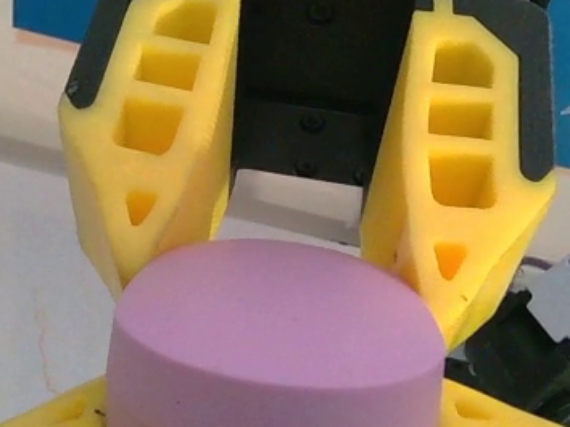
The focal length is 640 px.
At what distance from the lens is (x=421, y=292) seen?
9.3 cm

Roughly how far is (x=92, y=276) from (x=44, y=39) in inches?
11.35

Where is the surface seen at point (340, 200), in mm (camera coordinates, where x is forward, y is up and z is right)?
(760, 16, 66)

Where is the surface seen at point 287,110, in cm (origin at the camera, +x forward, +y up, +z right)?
(15.5, 2.5, 0.1)

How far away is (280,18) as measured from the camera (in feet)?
0.47

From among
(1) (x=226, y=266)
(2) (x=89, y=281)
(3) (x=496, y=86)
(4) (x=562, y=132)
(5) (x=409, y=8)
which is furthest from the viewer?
(4) (x=562, y=132)

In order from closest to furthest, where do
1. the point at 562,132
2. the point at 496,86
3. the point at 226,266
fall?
the point at 226,266, the point at 496,86, the point at 562,132

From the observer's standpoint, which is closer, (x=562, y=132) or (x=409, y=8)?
(x=409, y=8)

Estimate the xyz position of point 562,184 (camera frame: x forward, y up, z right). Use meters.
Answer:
(0.719, 0.033, 0.312)

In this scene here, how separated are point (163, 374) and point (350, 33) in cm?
10.0

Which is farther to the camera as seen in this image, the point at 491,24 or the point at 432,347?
the point at 491,24

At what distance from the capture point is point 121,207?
0.313 ft

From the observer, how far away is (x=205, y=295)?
7.6cm

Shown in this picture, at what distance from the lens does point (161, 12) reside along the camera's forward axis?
114 millimetres

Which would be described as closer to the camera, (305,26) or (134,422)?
(134,422)

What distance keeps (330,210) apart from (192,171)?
67.2 cm

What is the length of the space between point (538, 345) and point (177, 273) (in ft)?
1.26

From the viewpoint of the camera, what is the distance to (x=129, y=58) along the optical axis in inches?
4.25

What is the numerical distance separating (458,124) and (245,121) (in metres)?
0.06

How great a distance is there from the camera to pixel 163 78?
0.368 feet

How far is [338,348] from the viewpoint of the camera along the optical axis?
2.69 inches

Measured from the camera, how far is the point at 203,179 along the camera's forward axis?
10.6 centimetres

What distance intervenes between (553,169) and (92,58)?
0.259 ft
